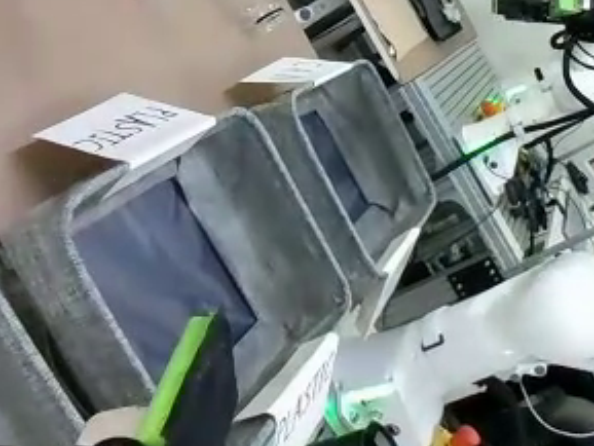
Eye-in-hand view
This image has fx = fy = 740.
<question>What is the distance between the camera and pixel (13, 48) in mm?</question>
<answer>646 mm</answer>
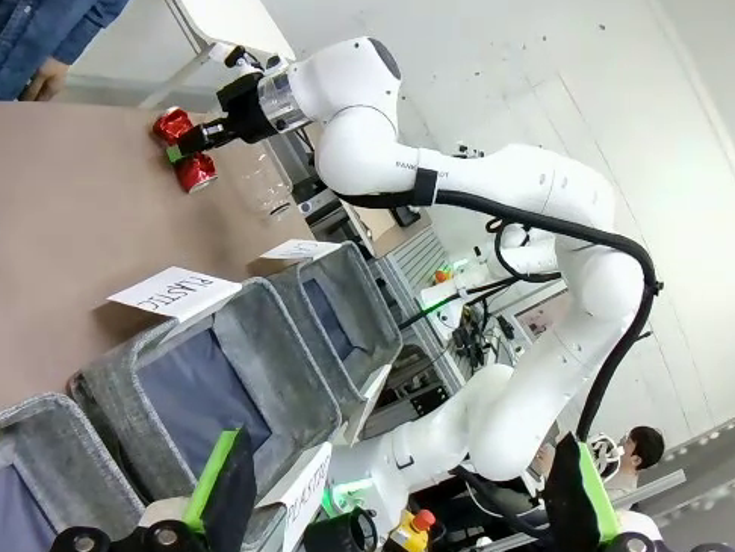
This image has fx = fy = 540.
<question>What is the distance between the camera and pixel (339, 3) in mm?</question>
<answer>3061 mm</answer>
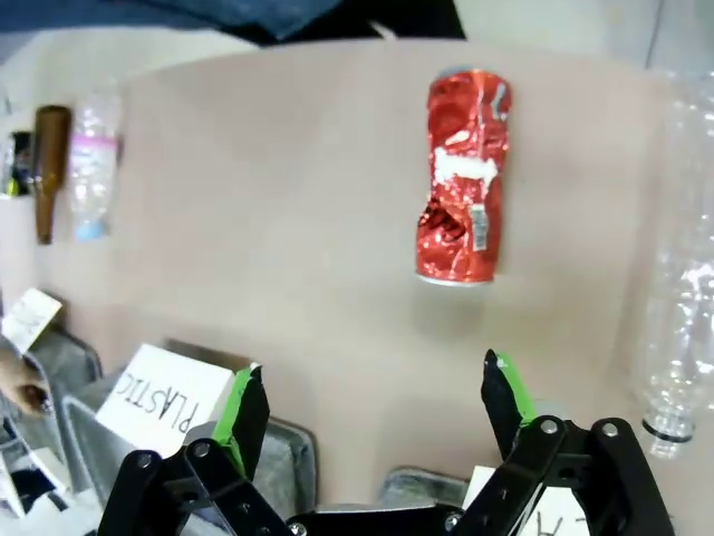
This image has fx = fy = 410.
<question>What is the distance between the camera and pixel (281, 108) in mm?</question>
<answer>329 mm</answer>
